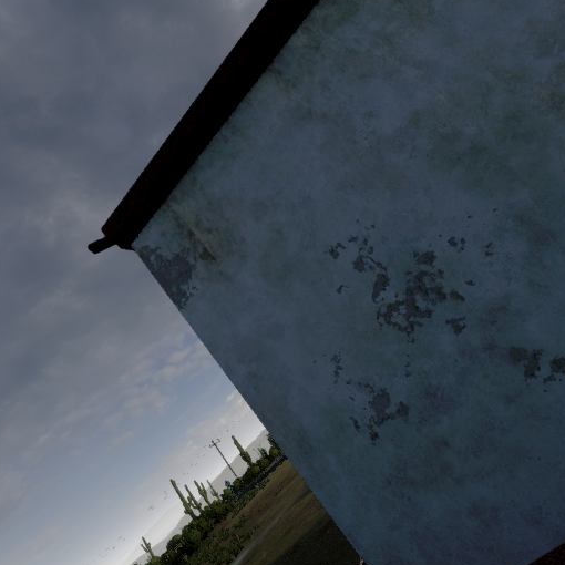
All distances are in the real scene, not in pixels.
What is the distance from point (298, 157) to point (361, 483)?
2.08 metres

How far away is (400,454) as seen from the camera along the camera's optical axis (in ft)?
6.72

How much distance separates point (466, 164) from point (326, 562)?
7.90 m

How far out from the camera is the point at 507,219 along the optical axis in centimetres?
185

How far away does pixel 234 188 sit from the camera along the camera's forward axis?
100 inches

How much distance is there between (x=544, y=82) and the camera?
179 centimetres

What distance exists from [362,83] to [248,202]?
105cm

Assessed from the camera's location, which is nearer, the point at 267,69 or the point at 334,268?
the point at 334,268

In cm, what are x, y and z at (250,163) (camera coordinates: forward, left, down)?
(250, 22, -84)

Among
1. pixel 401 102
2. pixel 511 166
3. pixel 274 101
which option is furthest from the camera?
pixel 274 101

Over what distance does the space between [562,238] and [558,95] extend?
739 millimetres

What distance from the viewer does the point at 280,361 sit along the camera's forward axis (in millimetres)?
2369

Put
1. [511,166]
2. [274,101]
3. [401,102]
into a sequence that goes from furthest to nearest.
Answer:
[274,101]
[401,102]
[511,166]

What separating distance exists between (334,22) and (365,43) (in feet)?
0.92

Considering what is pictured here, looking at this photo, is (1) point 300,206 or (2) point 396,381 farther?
(1) point 300,206

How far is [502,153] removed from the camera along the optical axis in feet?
6.12

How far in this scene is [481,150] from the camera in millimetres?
1907

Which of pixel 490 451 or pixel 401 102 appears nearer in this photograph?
pixel 490 451

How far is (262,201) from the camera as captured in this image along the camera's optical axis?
8.05ft

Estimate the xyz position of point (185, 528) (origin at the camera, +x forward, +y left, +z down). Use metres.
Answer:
(70.58, 18.83, 48.03)

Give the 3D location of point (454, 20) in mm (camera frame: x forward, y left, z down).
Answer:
(1973, -986, -1500)

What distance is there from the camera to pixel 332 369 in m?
2.22

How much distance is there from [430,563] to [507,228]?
1.89 m
